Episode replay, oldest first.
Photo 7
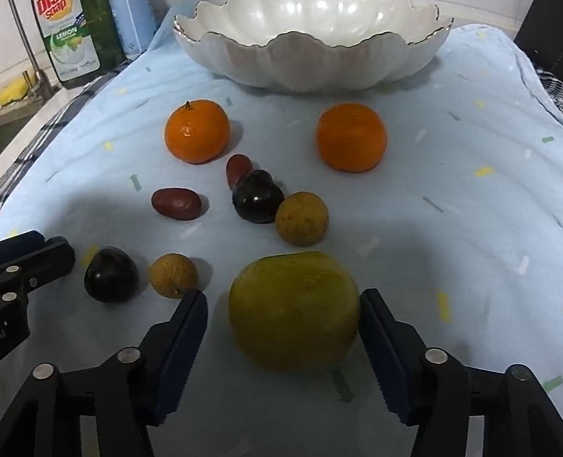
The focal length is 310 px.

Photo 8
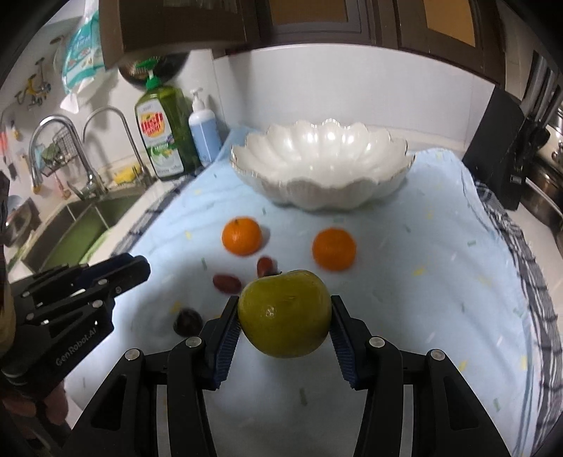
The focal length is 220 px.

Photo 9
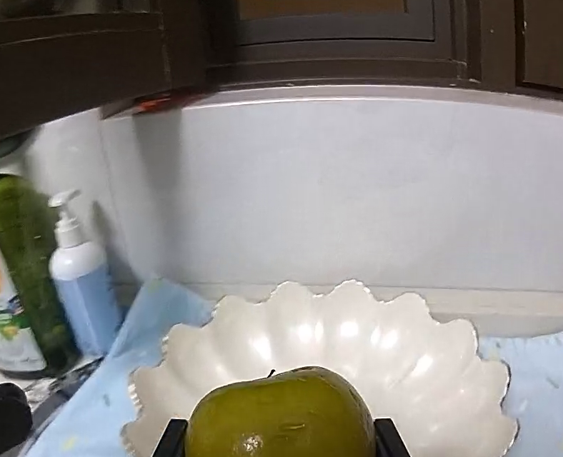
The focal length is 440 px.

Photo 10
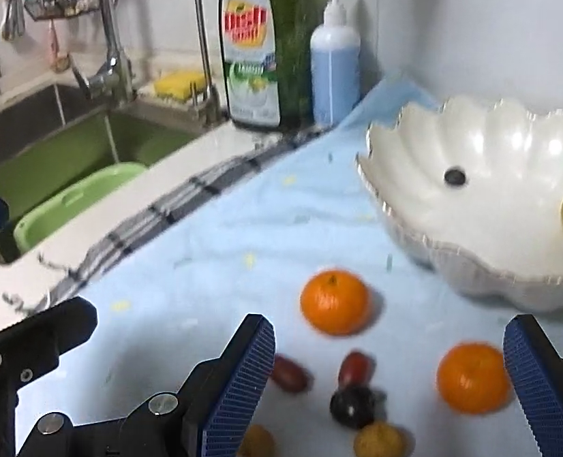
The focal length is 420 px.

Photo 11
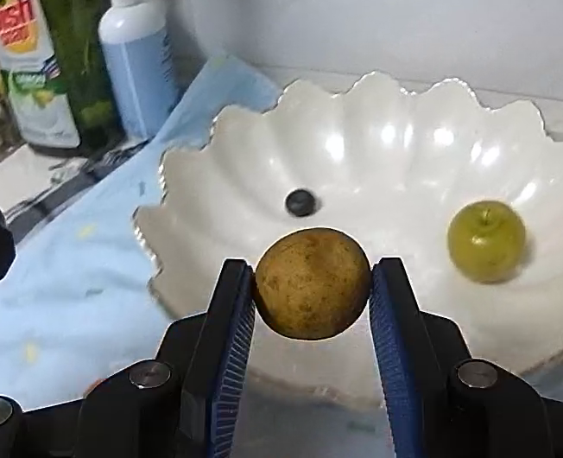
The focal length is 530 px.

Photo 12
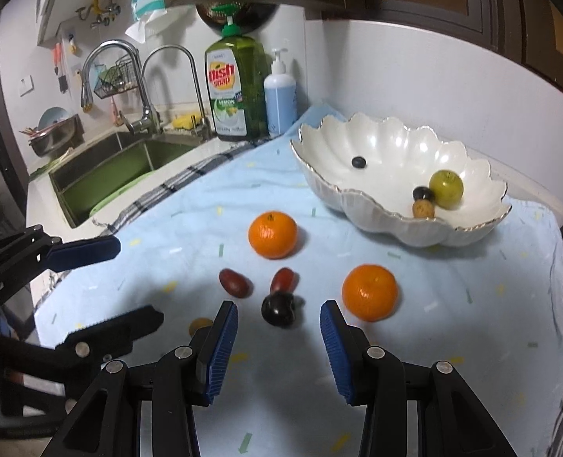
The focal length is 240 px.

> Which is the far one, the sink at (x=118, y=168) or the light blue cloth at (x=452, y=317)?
The sink.
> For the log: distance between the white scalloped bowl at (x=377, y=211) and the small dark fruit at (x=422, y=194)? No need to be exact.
12 cm.
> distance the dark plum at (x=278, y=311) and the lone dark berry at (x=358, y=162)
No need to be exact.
26 cm.
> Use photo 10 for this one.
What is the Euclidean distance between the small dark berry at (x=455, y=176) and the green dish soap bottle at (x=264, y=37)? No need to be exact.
26 cm.
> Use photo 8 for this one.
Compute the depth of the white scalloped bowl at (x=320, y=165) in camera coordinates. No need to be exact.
38 cm.
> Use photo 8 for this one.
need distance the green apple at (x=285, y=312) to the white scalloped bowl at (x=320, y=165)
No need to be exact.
34 cm.
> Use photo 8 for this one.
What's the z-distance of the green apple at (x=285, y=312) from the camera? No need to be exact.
9 cm.
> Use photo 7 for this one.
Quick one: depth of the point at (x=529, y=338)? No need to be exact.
11 cm.
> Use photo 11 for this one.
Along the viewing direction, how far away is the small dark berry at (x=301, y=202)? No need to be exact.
37 cm.
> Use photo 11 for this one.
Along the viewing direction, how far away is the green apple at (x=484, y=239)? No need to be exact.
29 cm.
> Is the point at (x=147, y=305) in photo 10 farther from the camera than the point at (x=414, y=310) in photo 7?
Yes.
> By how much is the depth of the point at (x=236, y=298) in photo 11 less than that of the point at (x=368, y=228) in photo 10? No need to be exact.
24 cm.
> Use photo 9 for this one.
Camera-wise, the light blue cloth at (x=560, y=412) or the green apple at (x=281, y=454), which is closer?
The green apple.
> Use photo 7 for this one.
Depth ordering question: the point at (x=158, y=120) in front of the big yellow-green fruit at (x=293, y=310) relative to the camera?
No.
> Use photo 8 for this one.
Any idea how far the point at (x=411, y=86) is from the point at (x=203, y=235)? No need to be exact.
49 cm.
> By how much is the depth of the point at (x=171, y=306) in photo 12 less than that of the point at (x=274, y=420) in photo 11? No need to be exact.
8 cm.
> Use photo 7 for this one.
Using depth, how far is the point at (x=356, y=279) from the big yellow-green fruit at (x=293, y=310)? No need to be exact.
6 cm.
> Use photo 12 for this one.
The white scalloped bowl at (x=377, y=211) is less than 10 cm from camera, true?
No.
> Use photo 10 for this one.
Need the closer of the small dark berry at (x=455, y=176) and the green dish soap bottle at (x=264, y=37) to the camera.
The small dark berry.
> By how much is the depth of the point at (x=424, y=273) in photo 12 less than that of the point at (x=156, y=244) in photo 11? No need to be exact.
10 cm.
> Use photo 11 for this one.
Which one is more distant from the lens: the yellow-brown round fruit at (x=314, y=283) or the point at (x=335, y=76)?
The point at (x=335, y=76).
